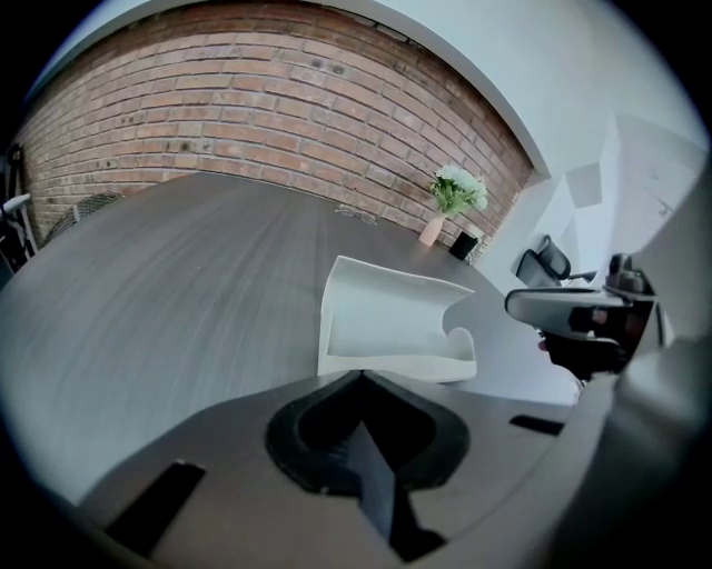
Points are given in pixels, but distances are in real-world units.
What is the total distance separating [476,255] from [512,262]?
8.23 inches

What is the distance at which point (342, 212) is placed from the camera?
18.79 inches

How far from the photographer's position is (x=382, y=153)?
1.641ft

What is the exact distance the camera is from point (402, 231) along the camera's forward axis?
595 millimetres

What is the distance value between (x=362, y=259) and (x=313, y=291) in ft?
0.424

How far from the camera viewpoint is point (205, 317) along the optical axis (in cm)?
10.5

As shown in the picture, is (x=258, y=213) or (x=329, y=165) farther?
(x=329, y=165)

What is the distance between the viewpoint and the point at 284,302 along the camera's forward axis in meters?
0.151

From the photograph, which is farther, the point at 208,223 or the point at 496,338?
the point at 496,338

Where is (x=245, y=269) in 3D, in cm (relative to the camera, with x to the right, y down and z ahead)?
(-12.2, -1.6, 16.2)

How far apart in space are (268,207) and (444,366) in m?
0.408

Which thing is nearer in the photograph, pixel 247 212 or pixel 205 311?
pixel 205 311

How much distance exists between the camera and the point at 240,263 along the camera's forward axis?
6.50 inches

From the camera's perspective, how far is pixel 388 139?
0.471 meters

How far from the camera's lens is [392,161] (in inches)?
20.57

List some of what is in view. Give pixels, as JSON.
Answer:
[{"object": "white glasses case", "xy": [389, 323]}]

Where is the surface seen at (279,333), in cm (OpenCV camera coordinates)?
(-6.3, 4.0, 12.5)

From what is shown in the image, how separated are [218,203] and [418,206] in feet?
2.234
